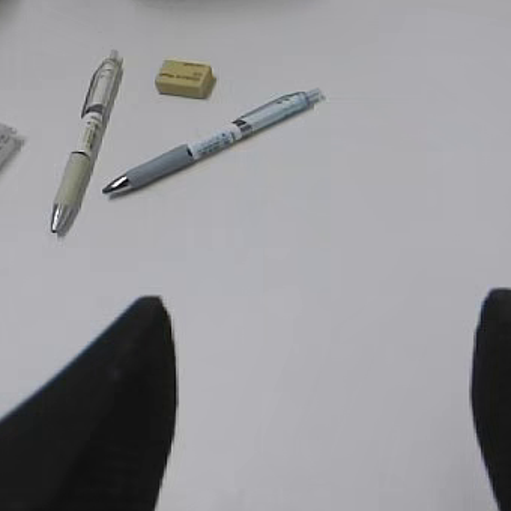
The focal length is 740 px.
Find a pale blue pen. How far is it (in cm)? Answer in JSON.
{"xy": [278, 110], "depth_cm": 44.9}
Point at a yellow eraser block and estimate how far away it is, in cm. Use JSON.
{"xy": [182, 77], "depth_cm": 46.4}
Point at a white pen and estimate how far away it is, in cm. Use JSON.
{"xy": [95, 114], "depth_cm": 45.2}
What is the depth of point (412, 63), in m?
0.477
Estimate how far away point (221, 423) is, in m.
0.338
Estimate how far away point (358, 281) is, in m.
0.380
